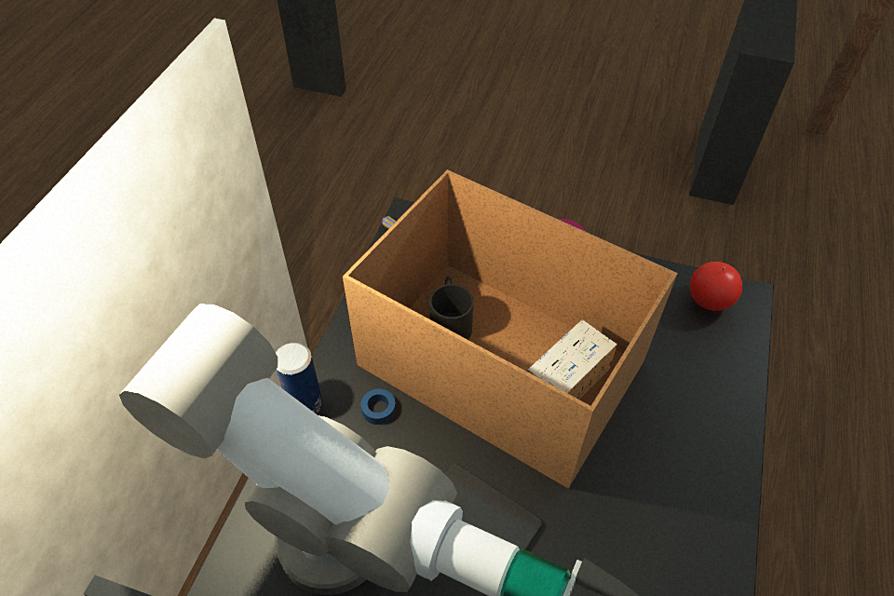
Input: depth from camera for the point at (x=610, y=468)
Output: Roughly 107.4 cm
Input: depth from camera for the phone at (x=493, y=508)
Output: Roughly 102.7 cm
Input: depth from camera for the can at (x=299, y=375)
Output: Roughly 102.7 cm
